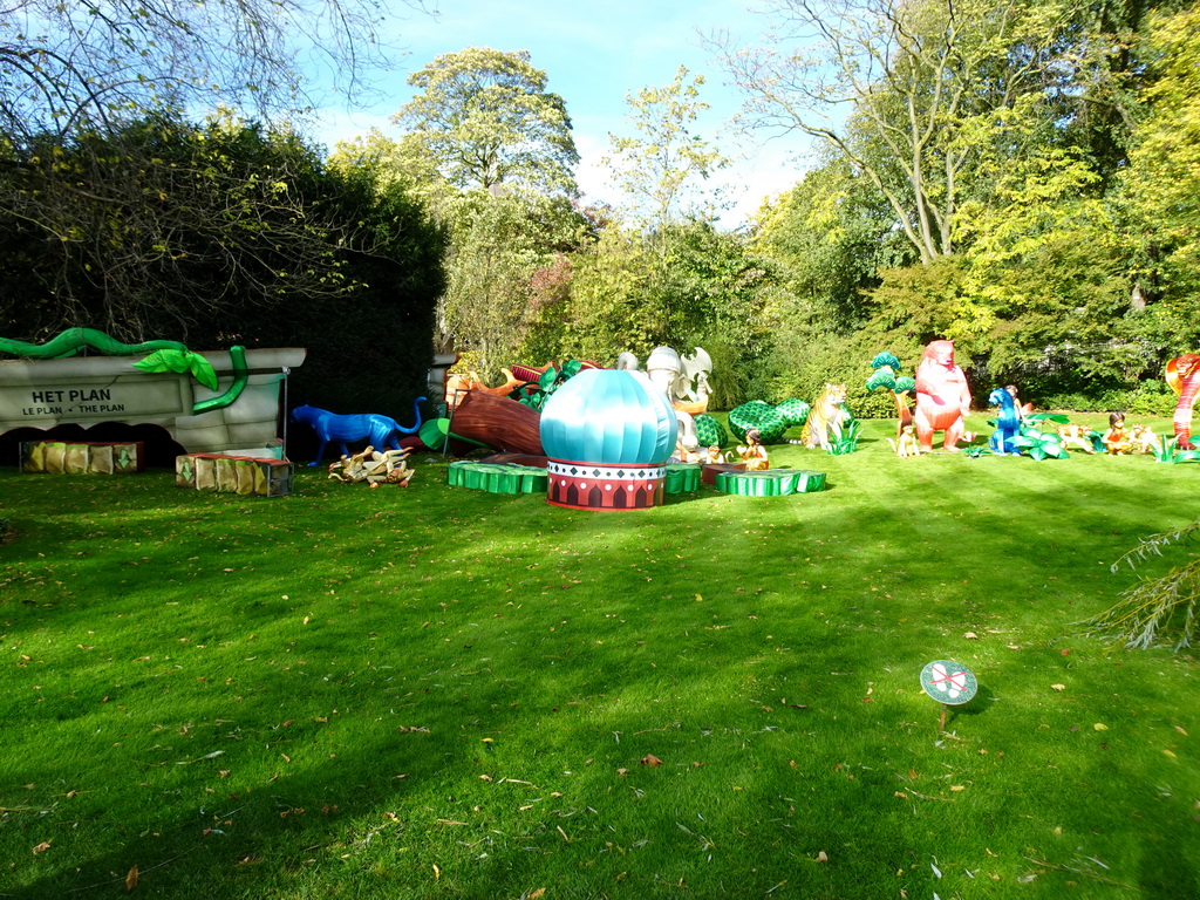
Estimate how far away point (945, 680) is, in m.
3.959
